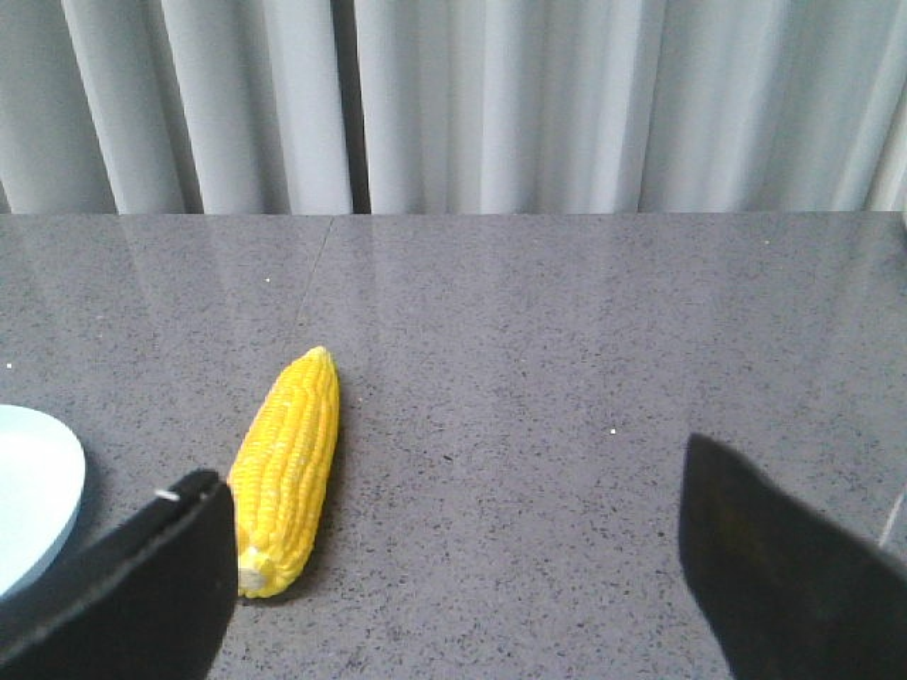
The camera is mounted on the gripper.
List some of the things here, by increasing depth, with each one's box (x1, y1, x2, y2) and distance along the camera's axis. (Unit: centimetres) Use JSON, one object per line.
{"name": "yellow corn cob", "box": [228, 347, 339, 598], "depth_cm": 34.2}
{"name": "white plate", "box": [0, 405, 85, 598], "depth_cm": 40.4}

